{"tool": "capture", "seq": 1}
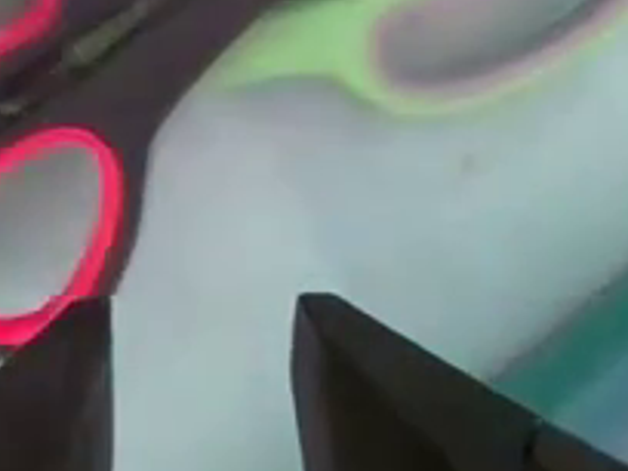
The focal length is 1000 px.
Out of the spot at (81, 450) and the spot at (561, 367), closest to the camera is the spot at (81, 450).
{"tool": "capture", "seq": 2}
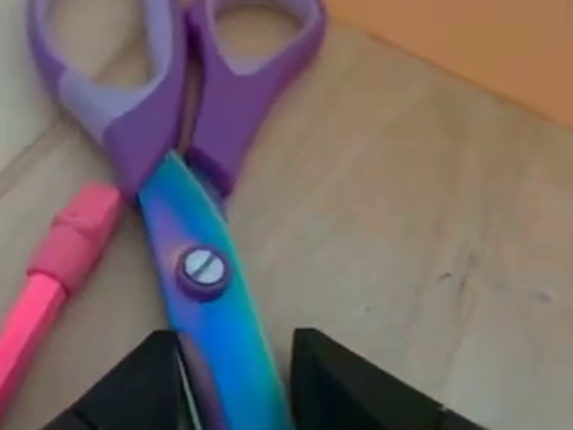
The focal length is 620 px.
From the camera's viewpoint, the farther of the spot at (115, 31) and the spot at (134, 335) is the spot at (115, 31).
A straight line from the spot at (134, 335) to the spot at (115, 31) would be 2.8 inches long.
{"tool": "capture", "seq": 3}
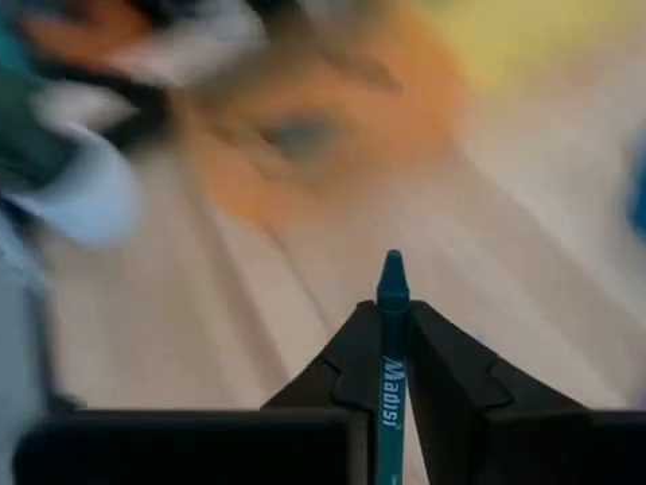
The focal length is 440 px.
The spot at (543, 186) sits 14.1 inches from the camera.
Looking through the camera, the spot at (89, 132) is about 17.3 inches away.
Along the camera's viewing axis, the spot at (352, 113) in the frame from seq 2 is 5.3 inches out.
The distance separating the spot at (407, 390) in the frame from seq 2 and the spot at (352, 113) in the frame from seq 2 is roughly 2.7 inches.
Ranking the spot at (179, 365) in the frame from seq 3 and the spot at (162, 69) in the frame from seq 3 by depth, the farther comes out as the spot at (162, 69) in the frame from seq 3.
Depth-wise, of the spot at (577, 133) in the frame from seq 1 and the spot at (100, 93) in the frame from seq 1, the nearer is the spot at (100, 93) in the frame from seq 1.
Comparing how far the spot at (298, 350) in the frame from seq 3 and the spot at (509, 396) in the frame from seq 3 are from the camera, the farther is the spot at (298, 350) in the frame from seq 3.
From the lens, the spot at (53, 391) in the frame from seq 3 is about 15.0 inches away.
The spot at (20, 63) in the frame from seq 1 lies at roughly 6.9 inches from the camera.
